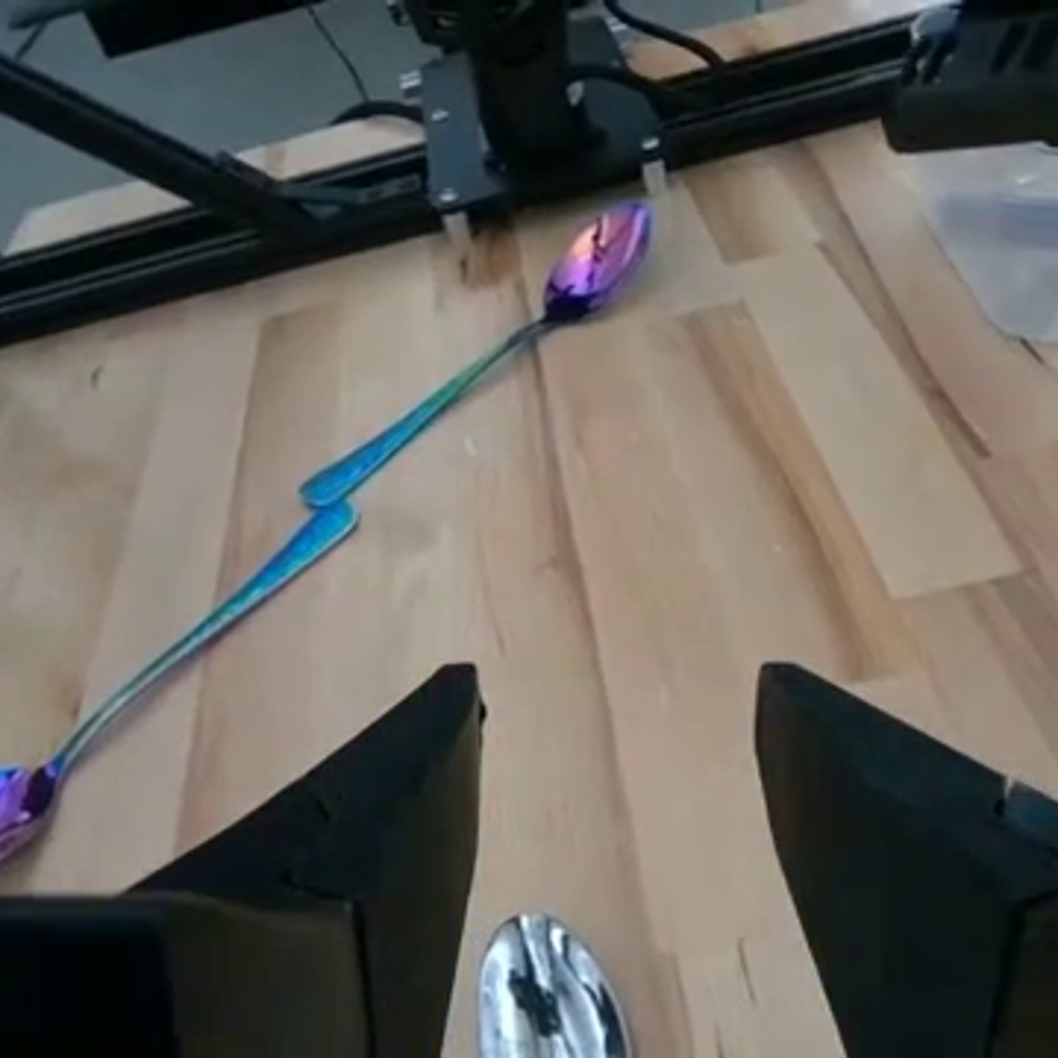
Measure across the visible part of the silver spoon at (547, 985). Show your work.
Physical size: about 3.2 cm
Edges: (477, 985), (609, 985)
Size in the image = 609 - 477 = 132 px
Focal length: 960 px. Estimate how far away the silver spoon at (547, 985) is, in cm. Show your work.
Distance from the camera = focal length * physical size / size in the image = 960 * 3.2 / 132 = 23.3 cm
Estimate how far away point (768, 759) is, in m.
0.10
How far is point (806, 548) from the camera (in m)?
0.32
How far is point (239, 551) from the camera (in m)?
0.38
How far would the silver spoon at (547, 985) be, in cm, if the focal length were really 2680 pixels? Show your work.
Distance from the camera = focal length * physical size / size in the image = 2680 * 3.2 / 132 = 65.0 cm
